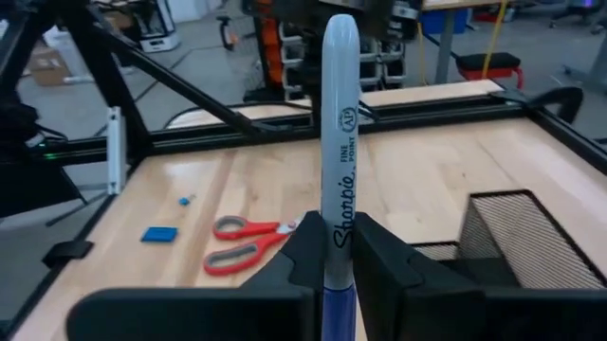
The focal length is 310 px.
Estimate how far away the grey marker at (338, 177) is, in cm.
9.7
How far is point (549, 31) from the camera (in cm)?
344.5
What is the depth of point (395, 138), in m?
0.539
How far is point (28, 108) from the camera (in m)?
0.569
